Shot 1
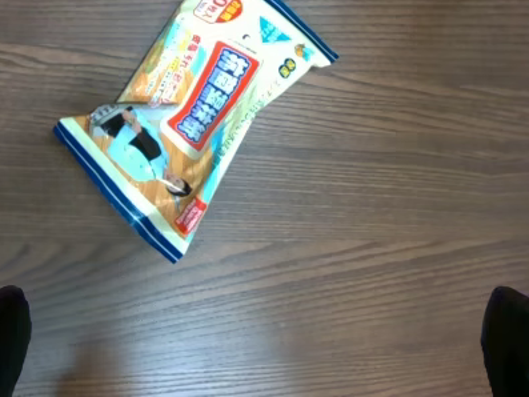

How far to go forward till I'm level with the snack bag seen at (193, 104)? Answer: 26.2 cm in the pointing direction.
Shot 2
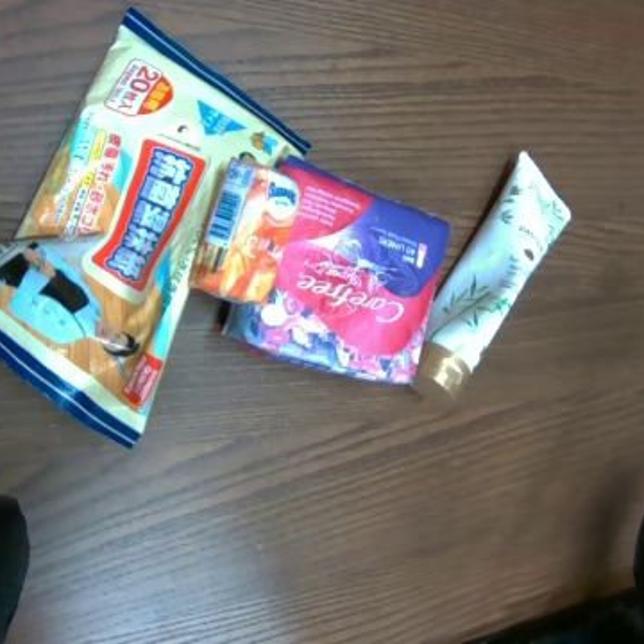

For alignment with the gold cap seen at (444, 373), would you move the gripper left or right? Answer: For the gold cap seen at (444, 373), it's right.
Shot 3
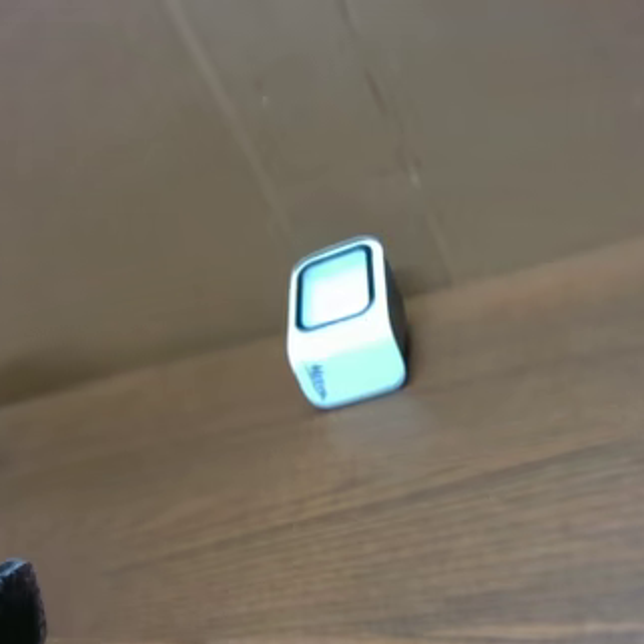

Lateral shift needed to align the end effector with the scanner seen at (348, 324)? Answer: My estimate is 0.7 cm to the left.
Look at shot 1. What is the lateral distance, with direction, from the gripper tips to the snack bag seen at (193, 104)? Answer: 4.3 cm to the left, more or less.
